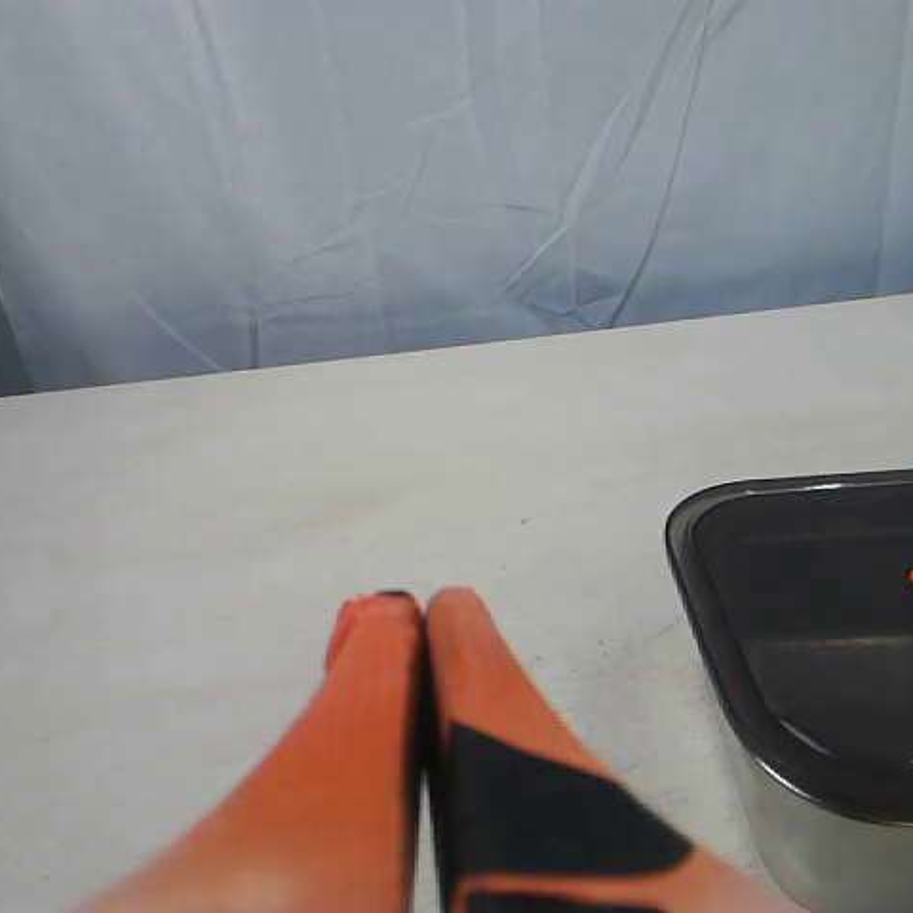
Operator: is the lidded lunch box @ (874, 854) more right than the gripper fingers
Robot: yes
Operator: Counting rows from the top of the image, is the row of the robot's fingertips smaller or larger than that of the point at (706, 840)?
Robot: smaller
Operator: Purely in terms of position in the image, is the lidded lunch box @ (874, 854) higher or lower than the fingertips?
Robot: lower
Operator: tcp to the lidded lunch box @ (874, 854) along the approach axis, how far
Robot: 99 millimeters
